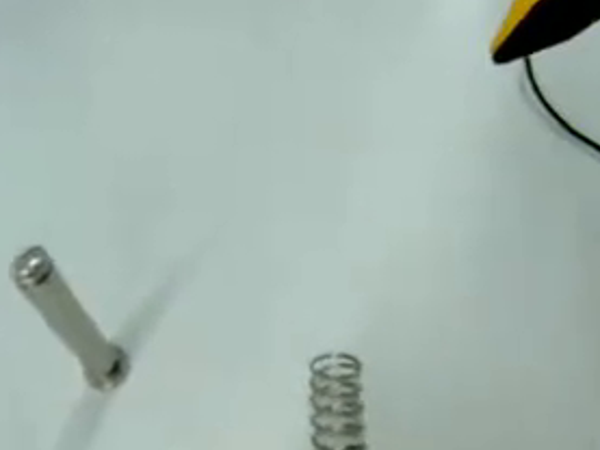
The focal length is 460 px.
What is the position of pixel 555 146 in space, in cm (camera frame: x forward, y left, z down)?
(22.2, -13.8, -4.6)

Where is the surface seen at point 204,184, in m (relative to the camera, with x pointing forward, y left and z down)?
(0.200, 0.042, -0.018)

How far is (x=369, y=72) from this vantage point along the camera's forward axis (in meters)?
0.269

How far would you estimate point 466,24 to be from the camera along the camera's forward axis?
0.337 m

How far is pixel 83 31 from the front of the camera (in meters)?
0.351

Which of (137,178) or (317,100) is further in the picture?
(317,100)

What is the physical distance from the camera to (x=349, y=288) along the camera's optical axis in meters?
0.160

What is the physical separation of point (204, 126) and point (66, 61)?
171mm

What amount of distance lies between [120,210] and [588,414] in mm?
200

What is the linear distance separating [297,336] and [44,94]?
9.92 inches

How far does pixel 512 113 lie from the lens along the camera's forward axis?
9.51 inches

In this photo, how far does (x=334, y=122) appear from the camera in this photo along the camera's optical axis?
0.757 feet

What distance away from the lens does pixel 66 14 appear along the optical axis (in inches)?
15.61

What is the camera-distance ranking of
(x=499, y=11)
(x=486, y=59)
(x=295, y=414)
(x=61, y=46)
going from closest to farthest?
1. (x=295, y=414)
2. (x=486, y=59)
3. (x=61, y=46)
4. (x=499, y=11)

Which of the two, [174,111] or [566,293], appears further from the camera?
[174,111]

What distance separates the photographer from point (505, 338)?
0.144 meters

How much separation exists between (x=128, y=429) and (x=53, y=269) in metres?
0.058

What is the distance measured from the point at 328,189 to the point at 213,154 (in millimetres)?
59

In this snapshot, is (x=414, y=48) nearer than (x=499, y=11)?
Yes

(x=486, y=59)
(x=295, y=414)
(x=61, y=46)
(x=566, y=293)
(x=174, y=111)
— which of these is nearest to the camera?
(x=295, y=414)

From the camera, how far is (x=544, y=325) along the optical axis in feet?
0.481

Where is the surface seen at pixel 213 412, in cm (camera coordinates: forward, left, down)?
(13.0, 2.7, 5.6)

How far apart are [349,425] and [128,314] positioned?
86mm
